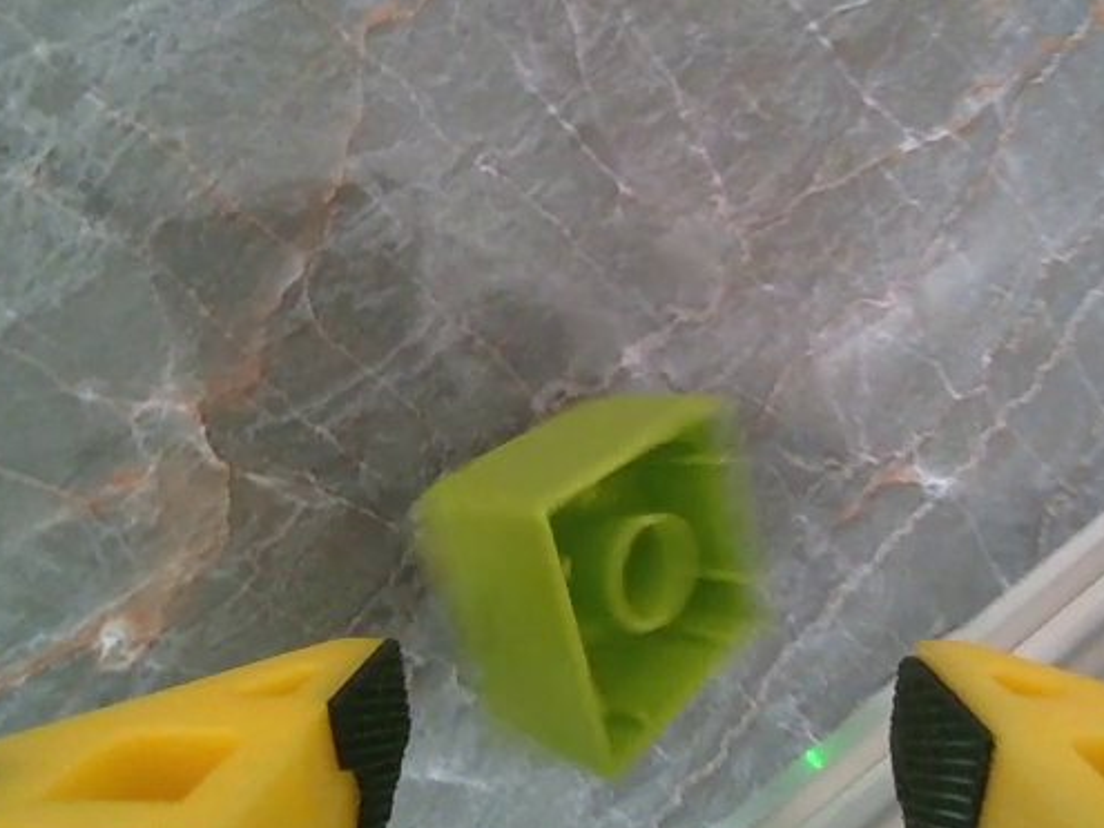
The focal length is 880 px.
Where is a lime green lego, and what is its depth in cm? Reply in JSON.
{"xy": [587, 554], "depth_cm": 10.2}
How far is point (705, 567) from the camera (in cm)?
10.9
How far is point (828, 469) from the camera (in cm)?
13.6
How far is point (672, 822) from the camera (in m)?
0.13
